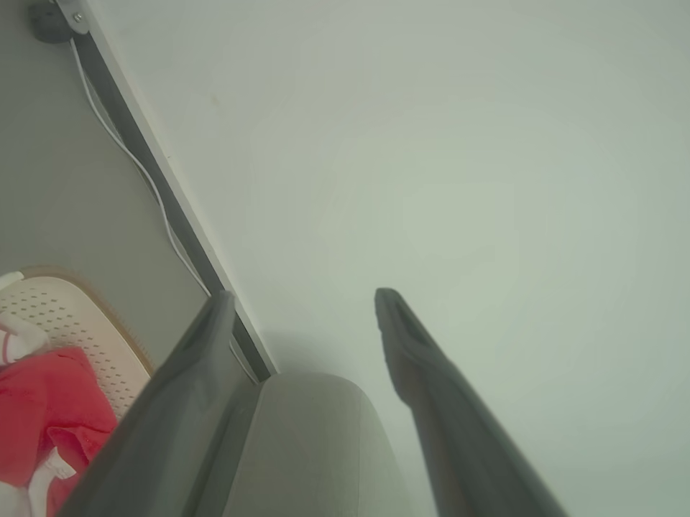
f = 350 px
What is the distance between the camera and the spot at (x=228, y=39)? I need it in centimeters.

The camera is 57.1cm from the spot at (x=228, y=39).

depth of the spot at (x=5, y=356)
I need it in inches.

About 11.7in from the camera.

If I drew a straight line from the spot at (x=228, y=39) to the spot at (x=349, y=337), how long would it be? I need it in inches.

Roughly 26.5in.

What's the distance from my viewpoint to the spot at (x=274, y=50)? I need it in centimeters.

Estimated at 57.4cm.

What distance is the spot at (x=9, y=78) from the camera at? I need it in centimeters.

That's 46.3cm.

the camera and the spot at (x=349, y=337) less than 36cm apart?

No.

